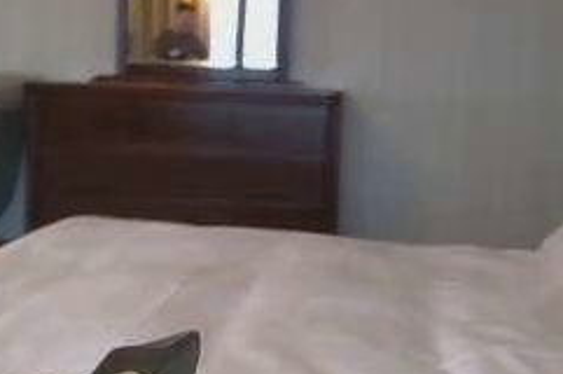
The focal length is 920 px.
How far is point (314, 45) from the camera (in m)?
3.59
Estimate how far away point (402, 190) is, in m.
3.63
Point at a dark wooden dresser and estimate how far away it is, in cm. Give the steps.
Pixel: (188, 150)
Opposite edges: (28, 150), (336, 156)
Span in pixels = sqrt((336 - 28)^2 + (156 - 150)^2) = 308 px
Real span: about 106.8 cm
Distance = focal length * real span / span in pixels = 920 * 106.8 / 308 = 319.0 cm
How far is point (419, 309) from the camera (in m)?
1.29
